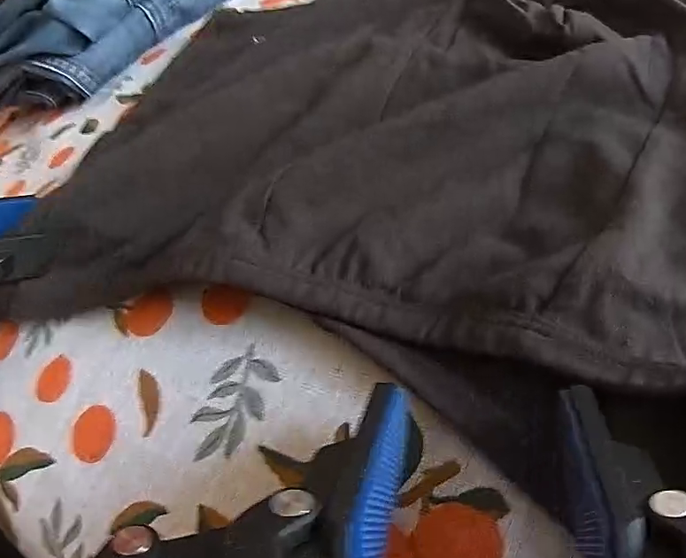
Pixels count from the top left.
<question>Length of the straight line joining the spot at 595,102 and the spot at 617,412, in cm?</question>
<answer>About 11.5 cm</answer>
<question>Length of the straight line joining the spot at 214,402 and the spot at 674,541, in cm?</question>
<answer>About 12.6 cm</answer>
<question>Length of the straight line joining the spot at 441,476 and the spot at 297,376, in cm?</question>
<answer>About 5.0 cm</answer>
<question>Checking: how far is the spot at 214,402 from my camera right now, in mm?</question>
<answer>About 156 mm</answer>
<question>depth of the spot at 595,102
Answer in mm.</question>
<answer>About 173 mm</answer>
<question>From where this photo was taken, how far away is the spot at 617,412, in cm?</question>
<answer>About 11.6 cm</answer>
